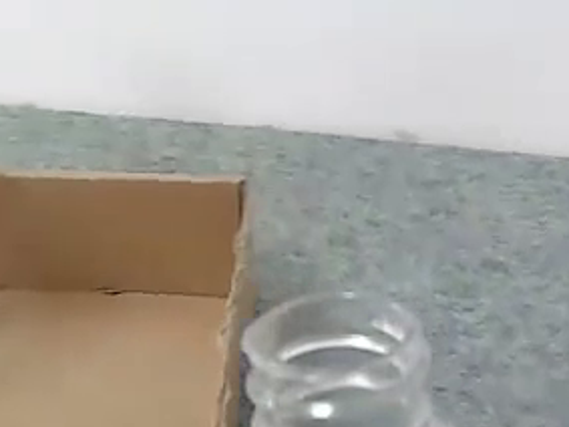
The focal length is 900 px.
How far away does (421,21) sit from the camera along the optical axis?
0.47m

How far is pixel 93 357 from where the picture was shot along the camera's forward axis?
0.35 m

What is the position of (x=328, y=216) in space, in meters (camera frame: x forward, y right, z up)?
(0.394, 0.019, -0.001)

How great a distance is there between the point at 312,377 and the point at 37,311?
291mm

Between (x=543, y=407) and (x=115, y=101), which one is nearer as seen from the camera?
(x=543, y=407)

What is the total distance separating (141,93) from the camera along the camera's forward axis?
533 millimetres

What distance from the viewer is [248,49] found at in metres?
0.50

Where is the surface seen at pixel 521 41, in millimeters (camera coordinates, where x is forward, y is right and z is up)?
(468, 122, 88)

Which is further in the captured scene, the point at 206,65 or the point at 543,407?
the point at 206,65

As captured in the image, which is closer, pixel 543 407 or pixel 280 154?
pixel 543 407

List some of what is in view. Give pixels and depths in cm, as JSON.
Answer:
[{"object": "open bottle", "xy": [336, 399], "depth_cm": 10.2}]

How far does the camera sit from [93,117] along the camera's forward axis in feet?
1.73

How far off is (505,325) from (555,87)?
0.19m

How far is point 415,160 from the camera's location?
430 millimetres

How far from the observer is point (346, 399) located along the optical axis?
0.10 m

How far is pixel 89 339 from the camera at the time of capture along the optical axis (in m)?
0.36

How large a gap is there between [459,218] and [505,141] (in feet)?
0.41

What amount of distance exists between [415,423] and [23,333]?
0.936ft
